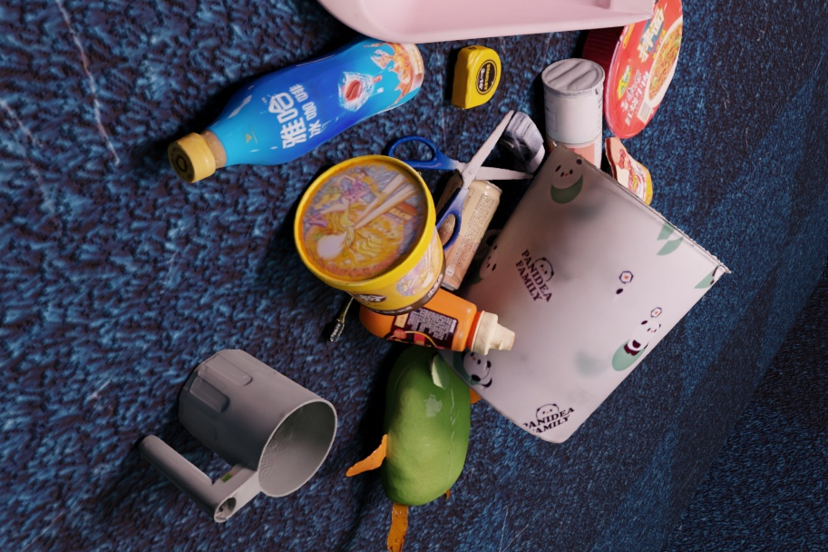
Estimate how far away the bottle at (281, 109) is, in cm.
62.0
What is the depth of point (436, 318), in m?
0.771
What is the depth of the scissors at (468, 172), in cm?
81.3
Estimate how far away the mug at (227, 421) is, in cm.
66.0
